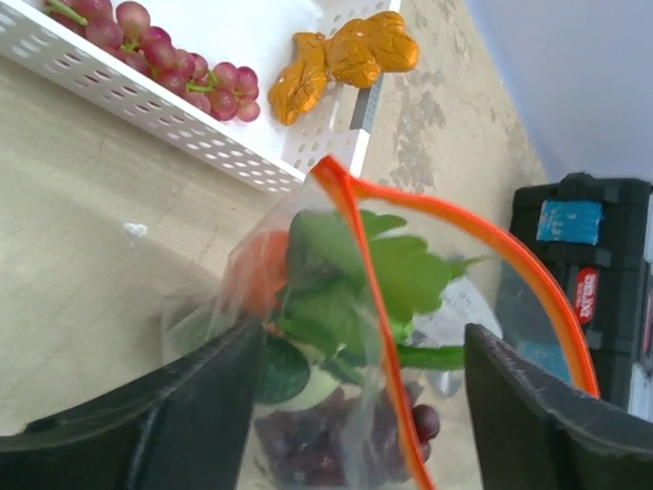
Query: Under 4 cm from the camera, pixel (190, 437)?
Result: No.
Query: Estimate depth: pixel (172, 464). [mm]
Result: 88
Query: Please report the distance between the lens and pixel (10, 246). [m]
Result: 0.294
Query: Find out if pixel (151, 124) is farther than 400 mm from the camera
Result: No.
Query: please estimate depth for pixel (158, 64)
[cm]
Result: 30.9
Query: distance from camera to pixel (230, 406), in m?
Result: 0.119
